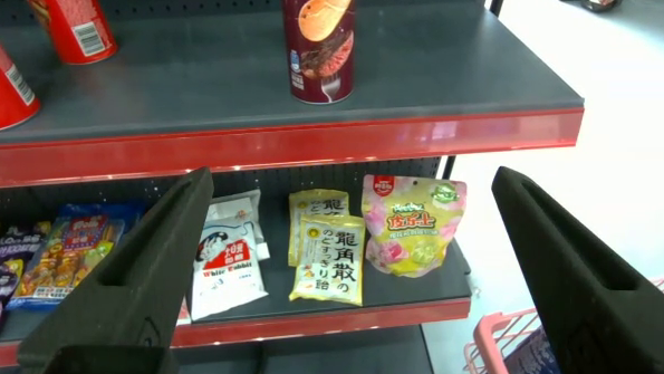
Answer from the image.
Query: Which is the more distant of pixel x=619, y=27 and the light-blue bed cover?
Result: no light-blue bed cover in view
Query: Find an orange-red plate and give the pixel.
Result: orange-red plate not visible
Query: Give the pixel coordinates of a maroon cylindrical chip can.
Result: x=320, y=41
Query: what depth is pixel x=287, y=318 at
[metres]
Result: 0.666 m
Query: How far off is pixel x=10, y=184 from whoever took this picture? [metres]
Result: 0.356 m
